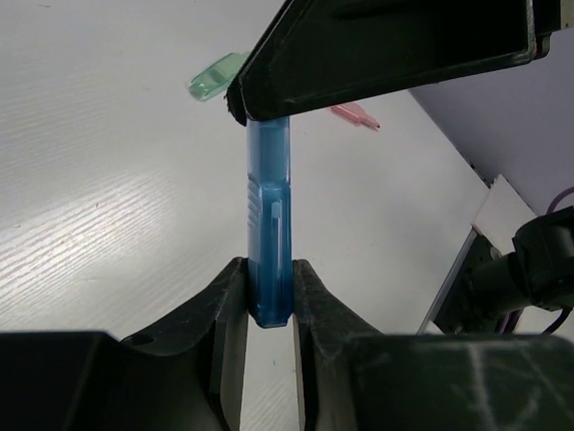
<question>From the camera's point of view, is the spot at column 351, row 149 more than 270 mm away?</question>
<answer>yes</answer>
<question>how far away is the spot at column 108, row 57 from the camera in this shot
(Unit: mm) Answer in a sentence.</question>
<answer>The spot at column 108, row 57 sits about 350 mm away.</answer>
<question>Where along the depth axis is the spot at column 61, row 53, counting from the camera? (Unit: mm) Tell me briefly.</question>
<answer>Looks like 325 mm.</answer>
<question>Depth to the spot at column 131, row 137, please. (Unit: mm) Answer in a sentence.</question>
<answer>That's 324 mm.</answer>
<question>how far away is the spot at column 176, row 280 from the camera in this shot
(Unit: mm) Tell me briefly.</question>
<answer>Somewhere near 289 mm.</answer>
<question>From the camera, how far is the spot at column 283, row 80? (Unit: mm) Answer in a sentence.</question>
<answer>It's 105 mm away.</answer>
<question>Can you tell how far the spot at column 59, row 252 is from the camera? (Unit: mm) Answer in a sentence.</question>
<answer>The depth is 254 mm.</answer>
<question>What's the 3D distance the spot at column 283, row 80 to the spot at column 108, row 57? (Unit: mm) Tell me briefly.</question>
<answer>310 mm</answer>
